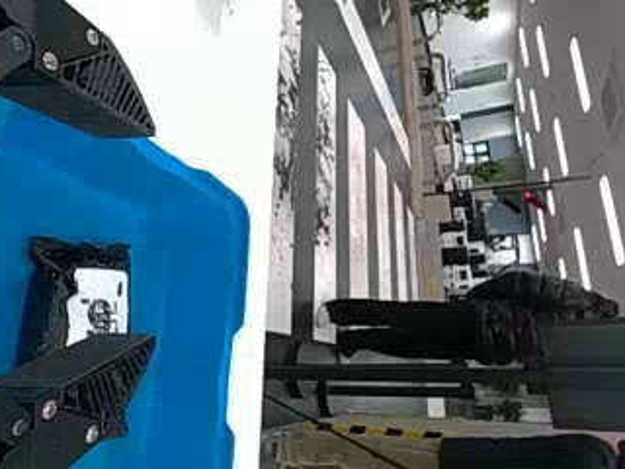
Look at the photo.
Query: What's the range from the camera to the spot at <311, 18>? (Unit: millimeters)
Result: approximately 3282 millimeters
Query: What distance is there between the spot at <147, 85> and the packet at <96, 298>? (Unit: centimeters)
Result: approximately 22.7 centimeters
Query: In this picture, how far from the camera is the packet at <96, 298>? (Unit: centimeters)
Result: approximately 28.4 centimeters
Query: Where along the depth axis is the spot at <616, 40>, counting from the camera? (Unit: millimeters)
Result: approximately 4908 millimeters
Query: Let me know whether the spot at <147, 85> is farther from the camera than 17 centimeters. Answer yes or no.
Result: yes
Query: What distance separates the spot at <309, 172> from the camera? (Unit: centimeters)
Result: approximately 291.6 centimeters
